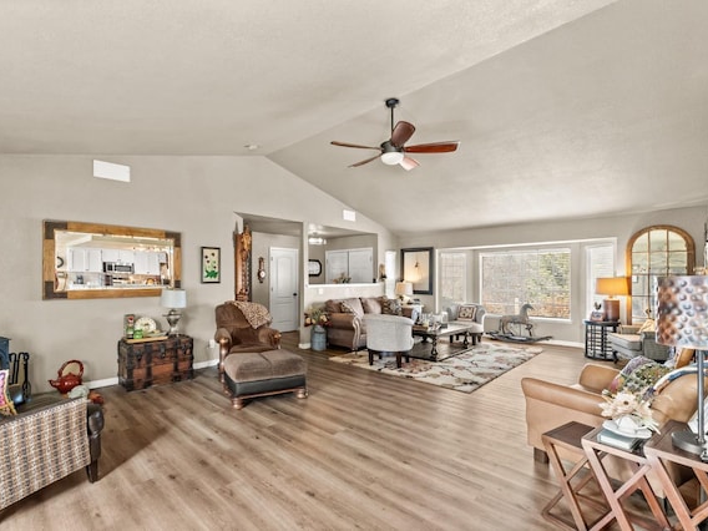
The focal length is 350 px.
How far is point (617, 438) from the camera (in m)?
1.716
